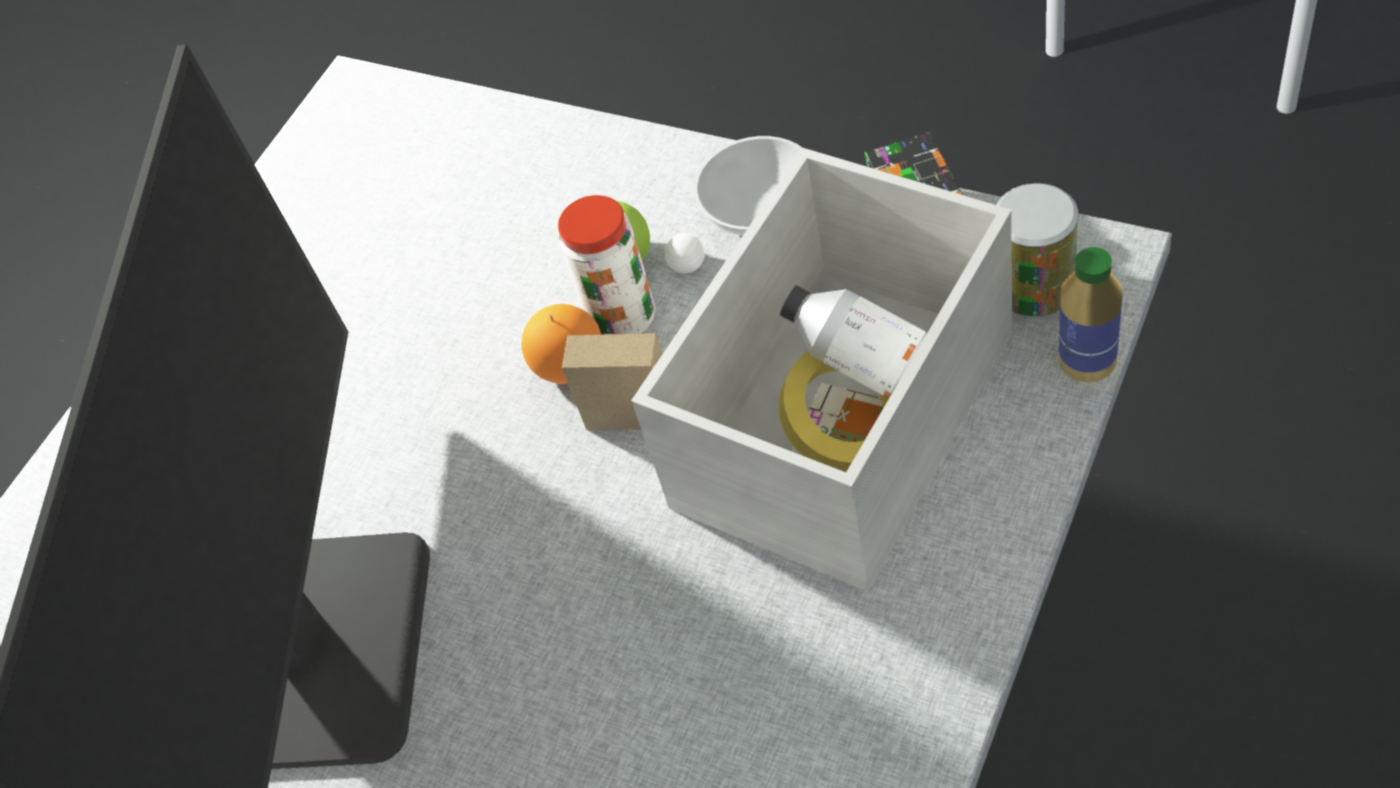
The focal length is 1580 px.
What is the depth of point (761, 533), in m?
1.359
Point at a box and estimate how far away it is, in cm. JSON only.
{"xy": [609, 376], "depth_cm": 140.9}
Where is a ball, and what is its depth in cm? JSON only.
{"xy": [684, 253], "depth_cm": 154.6}
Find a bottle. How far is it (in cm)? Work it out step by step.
Location: (854, 336)
Endpoints: (787, 299), (908, 365)
Apparent span = sqrt((908 - 787)**2 + (365 - 299)**2) = 138 px
Physical span ~ 11.8 cm
Distance = focal length * physical span / apparent span = 1580 * 11.8 / 138 = 135.1 cm
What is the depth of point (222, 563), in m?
1.193
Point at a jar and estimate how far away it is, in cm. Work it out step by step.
Location: (606, 265)
Endpoints: (572, 276), (639, 256)
Apparent span = sqrt((639 - 572)**2 + (276 - 256)**2) = 70 px
Physical span ~ 6.5 cm
Distance = focal length * physical span / apparent span = 1580 * 6.5 / 70 = 146.7 cm
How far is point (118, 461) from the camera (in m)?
1.053
